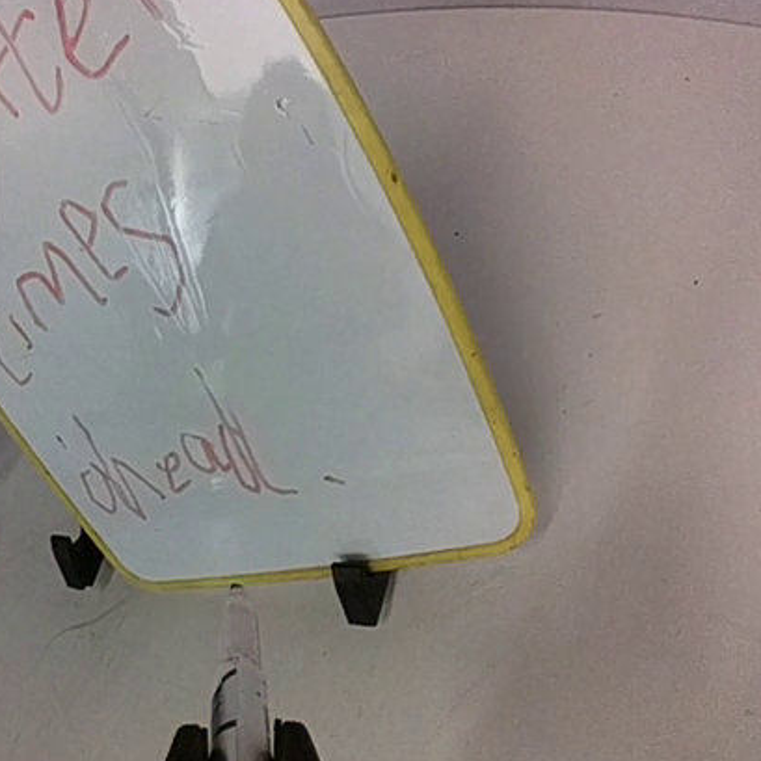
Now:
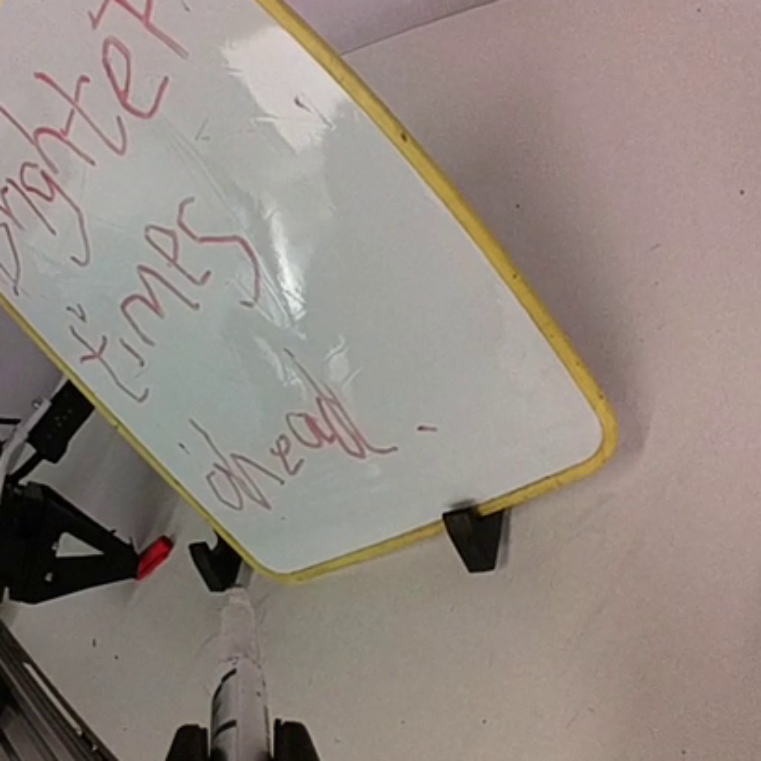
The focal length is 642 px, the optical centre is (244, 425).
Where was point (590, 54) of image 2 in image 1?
[564, 93]
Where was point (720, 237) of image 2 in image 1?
[665, 323]
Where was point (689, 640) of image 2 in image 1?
[563, 730]
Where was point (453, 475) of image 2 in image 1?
[351, 527]
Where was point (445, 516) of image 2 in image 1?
[335, 565]
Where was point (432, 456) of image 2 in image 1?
[333, 506]
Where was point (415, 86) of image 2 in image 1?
[369, 76]
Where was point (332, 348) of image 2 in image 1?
[248, 379]
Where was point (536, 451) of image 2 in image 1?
[446, 524]
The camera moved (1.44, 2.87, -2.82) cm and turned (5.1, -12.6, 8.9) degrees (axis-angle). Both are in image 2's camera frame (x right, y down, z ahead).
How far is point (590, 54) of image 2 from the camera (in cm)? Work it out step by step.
Match in image 1: (564, 93)
Lens distortion: too large to triangulate
Depth ≈ 36.4 cm
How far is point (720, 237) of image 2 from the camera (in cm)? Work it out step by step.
Match in image 1: (665, 323)
Lens distortion: too large to triangulate
Depth ≈ 24.6 cm
